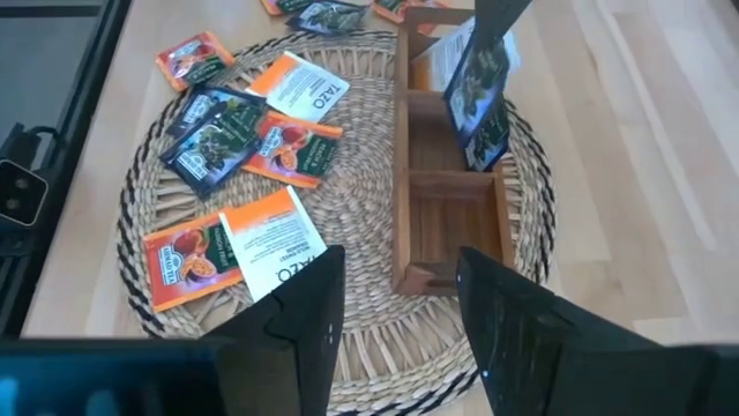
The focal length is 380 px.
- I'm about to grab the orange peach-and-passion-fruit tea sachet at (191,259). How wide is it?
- 6.5 cm
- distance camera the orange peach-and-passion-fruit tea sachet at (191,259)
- 29.4 cm
